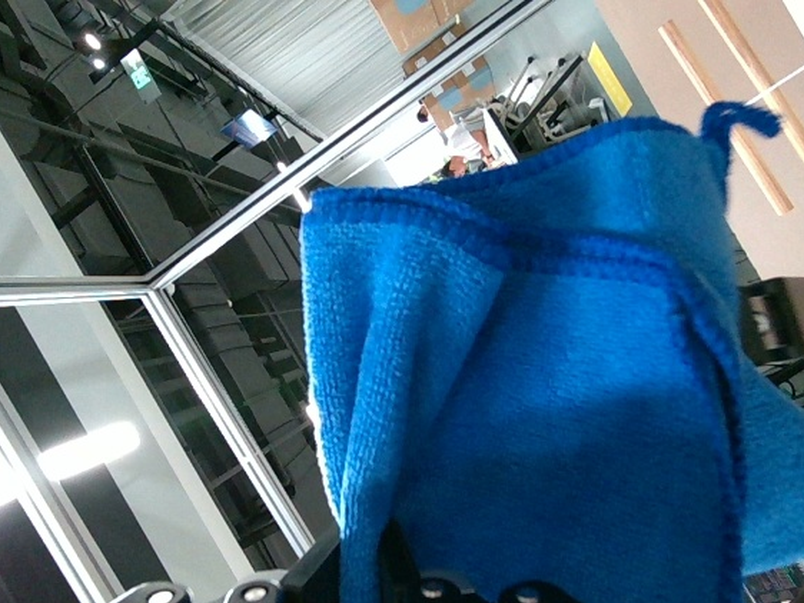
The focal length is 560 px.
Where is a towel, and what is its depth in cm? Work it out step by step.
Position in the image: (538, 393)
Opposite edges: (321, 440), (771, 387)
Apparent span = √((771 − 321)² + (440 − 387)²) = 453 px
Real span ≈ 12.4 cm
Distance = focal length × real span / apparent span = 560 × 12.4 / 453 = 15.3 cm
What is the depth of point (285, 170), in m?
1.174
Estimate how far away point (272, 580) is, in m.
0.117
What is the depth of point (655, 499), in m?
0.141
